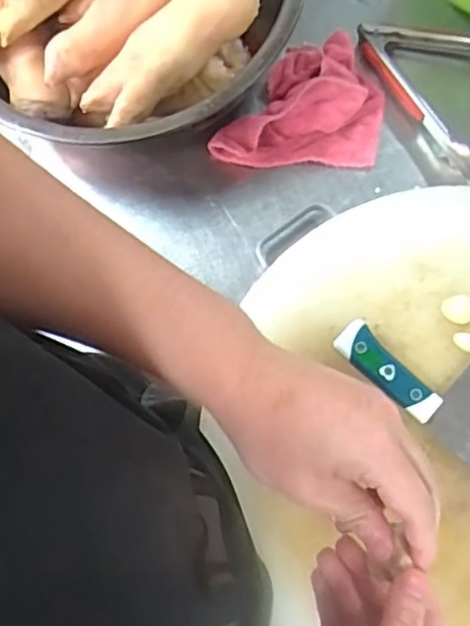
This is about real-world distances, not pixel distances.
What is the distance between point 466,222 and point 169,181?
29.6cm

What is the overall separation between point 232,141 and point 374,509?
42.1 cm

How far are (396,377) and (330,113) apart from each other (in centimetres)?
27.5

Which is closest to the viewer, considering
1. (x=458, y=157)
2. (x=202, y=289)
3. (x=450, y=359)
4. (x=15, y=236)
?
(x=15, y=236)

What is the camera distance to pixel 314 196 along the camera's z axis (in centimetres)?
64.4

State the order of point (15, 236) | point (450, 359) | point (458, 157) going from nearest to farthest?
point (15, 236) → point (450, 359) → point (458, 157)

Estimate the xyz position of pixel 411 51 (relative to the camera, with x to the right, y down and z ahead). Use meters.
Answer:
(0.185, -0.273, 0.676)

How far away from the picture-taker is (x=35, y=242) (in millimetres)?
312

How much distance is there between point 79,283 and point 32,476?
0.306ft

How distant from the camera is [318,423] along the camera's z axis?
1.037 feet

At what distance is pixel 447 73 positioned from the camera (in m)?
0.682

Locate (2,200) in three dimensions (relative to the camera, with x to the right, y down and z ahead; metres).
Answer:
(-0.109, -0.053, 0.312)

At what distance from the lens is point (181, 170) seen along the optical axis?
0.670m

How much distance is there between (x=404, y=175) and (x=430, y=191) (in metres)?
0.047

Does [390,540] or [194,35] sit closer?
[390,540]

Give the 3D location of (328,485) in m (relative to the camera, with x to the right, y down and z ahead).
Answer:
(0.049, 0.091, 0.336)

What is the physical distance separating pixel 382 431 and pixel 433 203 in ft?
1.119

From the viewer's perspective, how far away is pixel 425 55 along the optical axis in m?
0.676

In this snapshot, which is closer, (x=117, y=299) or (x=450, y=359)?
(x=117, y=299)

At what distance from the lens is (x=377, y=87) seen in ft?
2.176

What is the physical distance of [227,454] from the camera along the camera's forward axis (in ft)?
1.830

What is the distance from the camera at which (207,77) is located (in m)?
0.621

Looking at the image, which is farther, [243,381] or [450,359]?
[450,359]
